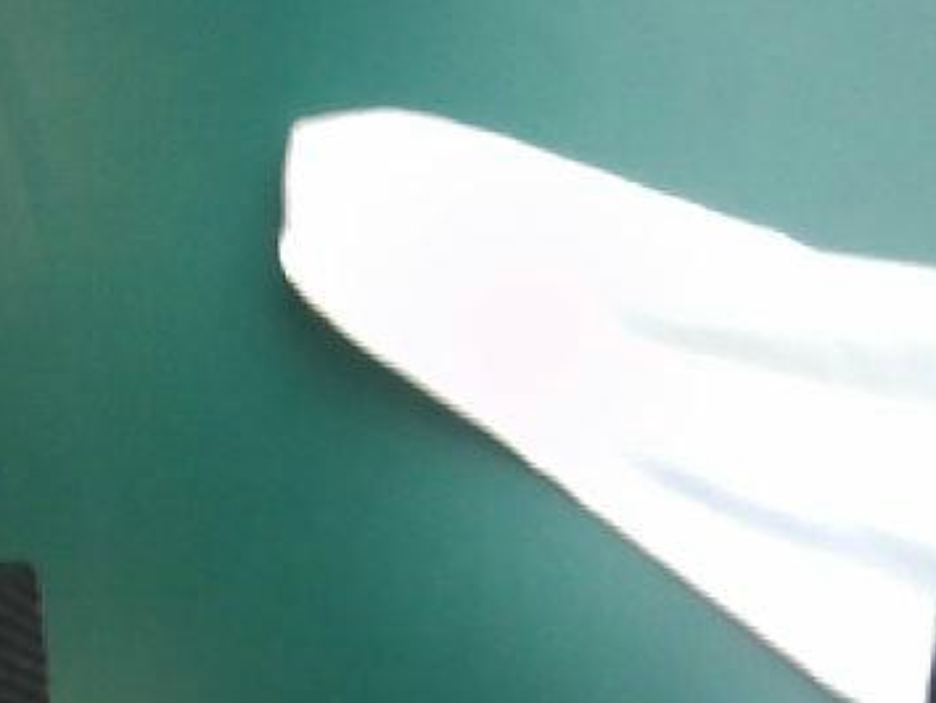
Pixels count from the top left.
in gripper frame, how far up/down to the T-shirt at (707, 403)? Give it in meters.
down: 0.057 m

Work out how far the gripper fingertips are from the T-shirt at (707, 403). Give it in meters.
0.193 m

